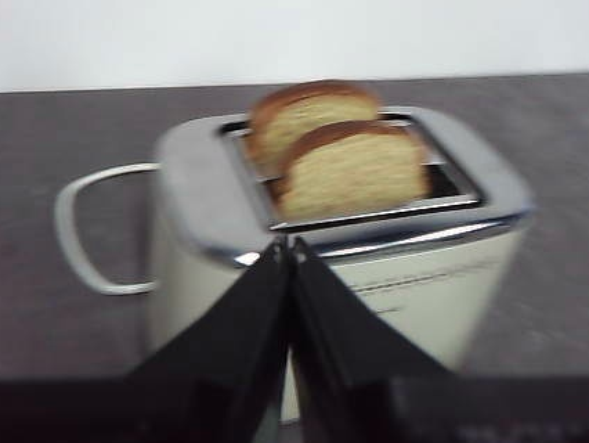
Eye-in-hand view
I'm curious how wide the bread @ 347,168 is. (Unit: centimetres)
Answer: 5.9 centimetres.
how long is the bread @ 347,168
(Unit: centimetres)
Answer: 9.4 centimetres.
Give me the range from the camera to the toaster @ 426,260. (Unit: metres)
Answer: 0.390 metres.
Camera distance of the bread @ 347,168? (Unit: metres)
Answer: 0.387 metres.
